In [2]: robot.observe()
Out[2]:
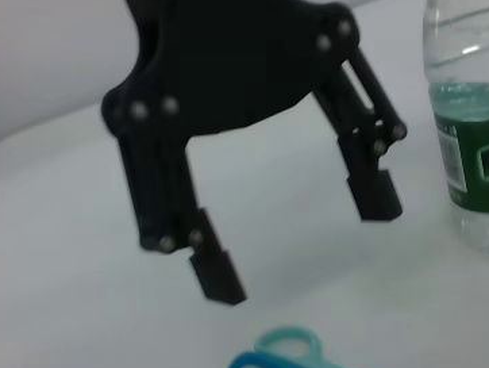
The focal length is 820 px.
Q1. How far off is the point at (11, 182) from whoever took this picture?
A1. about 70.5 cm

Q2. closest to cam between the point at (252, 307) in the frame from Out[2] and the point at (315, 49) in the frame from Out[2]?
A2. the point at (315, 49) in the frame from Out[2]

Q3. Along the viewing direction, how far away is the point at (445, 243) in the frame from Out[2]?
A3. about 44.4 cm

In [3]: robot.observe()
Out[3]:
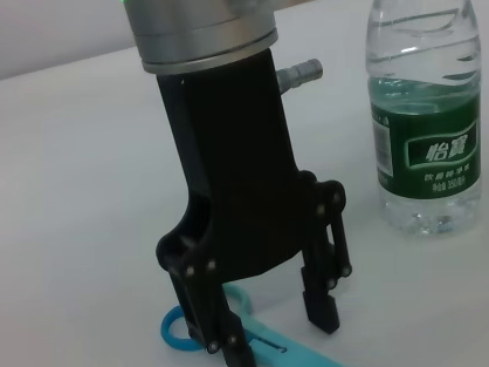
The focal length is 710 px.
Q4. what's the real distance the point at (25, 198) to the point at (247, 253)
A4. about 29.5 cm

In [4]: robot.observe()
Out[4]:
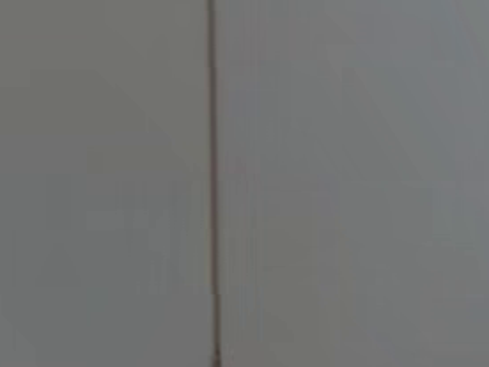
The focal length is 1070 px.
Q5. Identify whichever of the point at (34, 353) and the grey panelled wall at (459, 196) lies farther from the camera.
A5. the point at (34, 353)

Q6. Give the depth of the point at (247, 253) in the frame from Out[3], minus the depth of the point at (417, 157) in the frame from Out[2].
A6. -23.9 cm

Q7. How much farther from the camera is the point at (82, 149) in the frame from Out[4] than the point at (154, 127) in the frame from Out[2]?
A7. 18.5 cm

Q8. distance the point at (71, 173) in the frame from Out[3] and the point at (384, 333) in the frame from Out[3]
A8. about 30.7 cm

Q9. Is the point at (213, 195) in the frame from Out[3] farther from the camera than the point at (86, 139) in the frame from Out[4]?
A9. nope

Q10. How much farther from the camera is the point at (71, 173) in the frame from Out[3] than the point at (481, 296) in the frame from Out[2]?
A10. 16.8 cm

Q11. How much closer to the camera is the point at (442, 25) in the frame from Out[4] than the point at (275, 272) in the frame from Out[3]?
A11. 6.5 cm

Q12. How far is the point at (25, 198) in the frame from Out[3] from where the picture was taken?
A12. about 54.1 cm

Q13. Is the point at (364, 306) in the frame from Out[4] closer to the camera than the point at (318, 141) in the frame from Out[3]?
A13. yep

